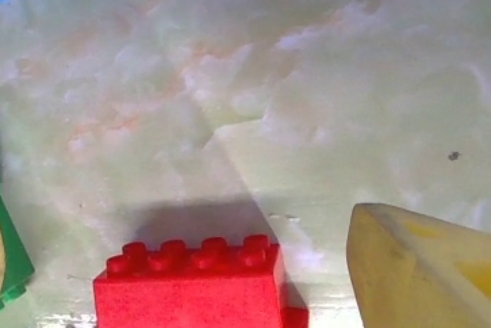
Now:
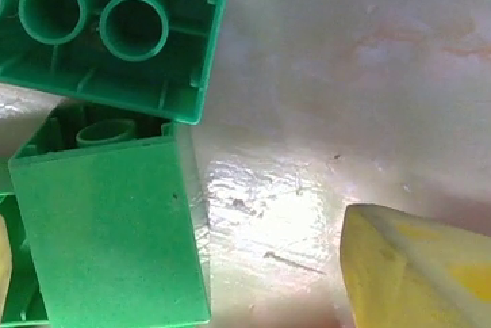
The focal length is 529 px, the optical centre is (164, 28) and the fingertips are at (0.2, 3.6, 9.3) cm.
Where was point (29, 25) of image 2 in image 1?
out of view
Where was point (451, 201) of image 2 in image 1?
[148, 213]
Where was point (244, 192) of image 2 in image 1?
[46, 241]
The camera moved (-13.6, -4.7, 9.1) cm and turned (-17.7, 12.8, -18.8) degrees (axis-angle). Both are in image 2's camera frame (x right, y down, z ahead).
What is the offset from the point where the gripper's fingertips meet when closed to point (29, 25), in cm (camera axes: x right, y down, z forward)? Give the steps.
In image 1: out of view, so can't triangulate
Depth by eye: about 10.1 cm
Right of the camera = (x - centre x) * depth / focal length = (29 - 164) * 10.1 / 529 = -2.6 cm
Down from the camera = (y - centre y) * depth / focal length = (25 - 28) * 10.1 / 529 = -0.1 cm
From the fingertips = (right, down, depth) - fingertips = (-2.6, -0.1, 10.1) - (0.2, 3.6, 9.3) = (-2.8, -3.7, 0.8) cm
Would the fingertips close on that exact spot? no
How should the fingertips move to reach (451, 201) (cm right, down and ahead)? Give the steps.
In image 1: (148, 213)
Lens distortion: small
Without the rotation = (148, 213) rotated by (17.7, -12.8, 18.8) degrees = (0, 15)
Parallax in x = 0 - 451 = -451 px
Pixels from centre = 0 - 164 = -164 px
Depth = (focal length * move right - pixels from centre * move ahead) / parallax = (529 * (-13.6) - (-164) * 9.1) / (-451) = (-7194.4 - (-1492.4)) / (-451) = -5702 / (-451) = 12.6 cm
Right of the camera = (x - centre x) * depth / focal length = (451 - 164) * 12.6 / 529 = 6.8 cm
Down from the camera = (y - centre y) * depth / focal length = (201 - 28) * 12.6 / 529 = 4.1 cm
From the fingertips = (right, down, depth) - fingertips = (6.8, 4.1, 12.6) - (0.2, 3.6, 9.3) = (6.6, 0.5, 3.3) cm
Would the fingertips close on that exact spot? no
